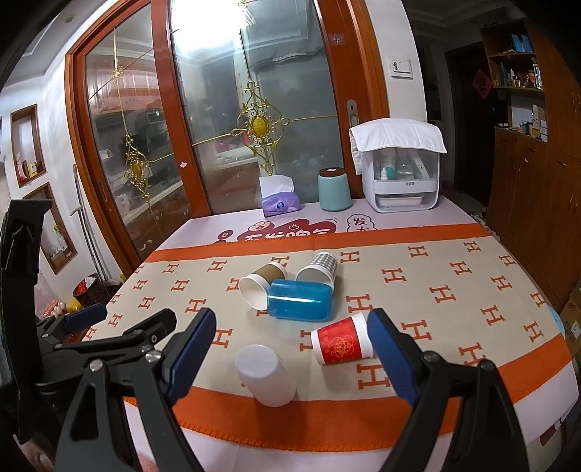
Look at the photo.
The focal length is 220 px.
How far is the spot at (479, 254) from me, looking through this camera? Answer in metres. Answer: 0.410 metres
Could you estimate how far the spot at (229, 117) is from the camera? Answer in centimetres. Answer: 72.1 centimetres
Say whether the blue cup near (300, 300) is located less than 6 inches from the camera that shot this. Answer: No
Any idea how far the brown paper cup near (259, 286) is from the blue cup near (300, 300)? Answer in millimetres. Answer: 87 millimetres
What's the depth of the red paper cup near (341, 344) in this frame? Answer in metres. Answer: 0.267 metres
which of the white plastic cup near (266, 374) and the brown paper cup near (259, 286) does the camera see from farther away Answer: The brown paper cup
